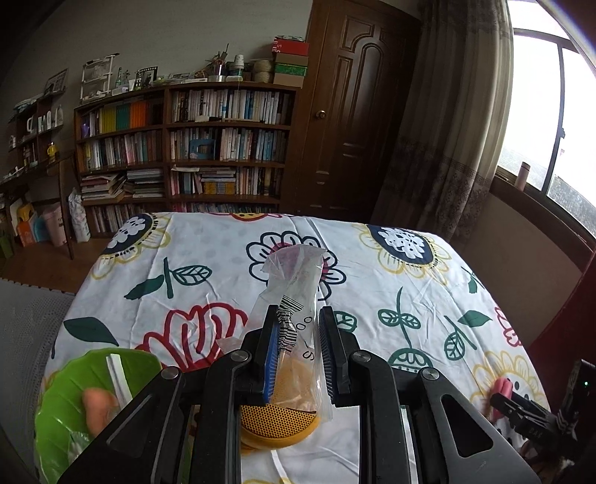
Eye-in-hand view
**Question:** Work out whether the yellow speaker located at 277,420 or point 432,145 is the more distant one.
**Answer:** point 432,145

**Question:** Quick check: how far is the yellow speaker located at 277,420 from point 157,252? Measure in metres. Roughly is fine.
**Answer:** 0.31 metres

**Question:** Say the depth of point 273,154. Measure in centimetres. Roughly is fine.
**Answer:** 139 centimetres

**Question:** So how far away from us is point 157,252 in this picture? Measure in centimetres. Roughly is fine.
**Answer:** 32 centimetres

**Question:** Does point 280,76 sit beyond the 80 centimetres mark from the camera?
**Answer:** yes

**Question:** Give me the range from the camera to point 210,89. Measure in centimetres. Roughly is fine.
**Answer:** 106 centimetres

